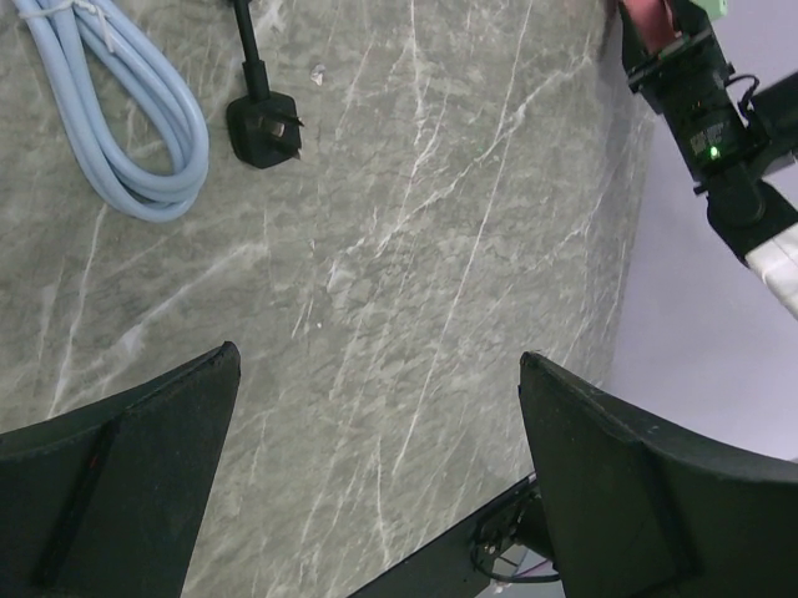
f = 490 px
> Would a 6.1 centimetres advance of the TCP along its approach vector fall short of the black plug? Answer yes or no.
yes
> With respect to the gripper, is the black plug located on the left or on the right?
left
